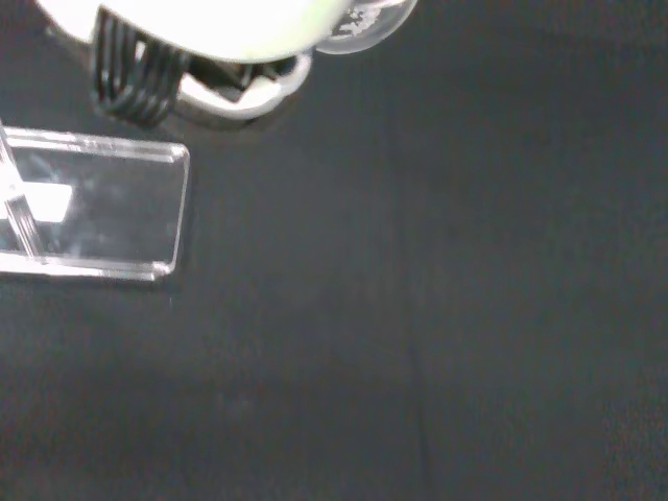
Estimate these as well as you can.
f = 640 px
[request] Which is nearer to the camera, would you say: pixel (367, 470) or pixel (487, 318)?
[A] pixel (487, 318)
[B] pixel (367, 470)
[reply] B
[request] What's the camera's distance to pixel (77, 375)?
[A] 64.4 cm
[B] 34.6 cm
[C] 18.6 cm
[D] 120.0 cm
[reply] B
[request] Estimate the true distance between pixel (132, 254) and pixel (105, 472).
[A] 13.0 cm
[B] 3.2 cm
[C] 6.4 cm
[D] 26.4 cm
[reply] A
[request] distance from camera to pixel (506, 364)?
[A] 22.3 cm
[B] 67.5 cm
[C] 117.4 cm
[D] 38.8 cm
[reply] D
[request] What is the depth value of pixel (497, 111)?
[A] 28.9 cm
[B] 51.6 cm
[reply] B
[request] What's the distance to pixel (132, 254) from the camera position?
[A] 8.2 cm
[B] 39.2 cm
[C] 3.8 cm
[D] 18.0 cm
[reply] B
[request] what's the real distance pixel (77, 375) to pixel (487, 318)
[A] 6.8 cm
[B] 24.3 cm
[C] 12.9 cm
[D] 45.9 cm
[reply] B
